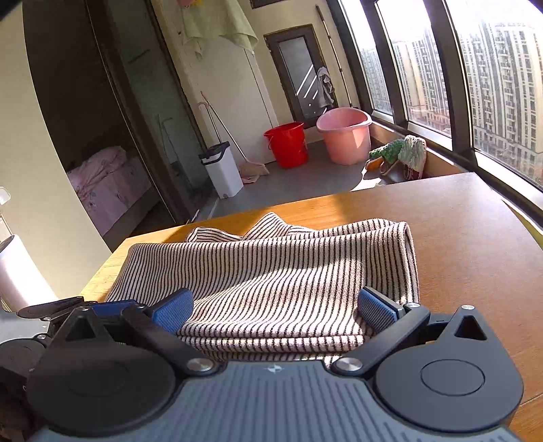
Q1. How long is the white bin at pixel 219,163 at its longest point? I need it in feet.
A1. 1.3 ft

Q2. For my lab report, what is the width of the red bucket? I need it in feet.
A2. 0.9 ft

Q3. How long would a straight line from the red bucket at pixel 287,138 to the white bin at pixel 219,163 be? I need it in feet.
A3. 1.9 ft

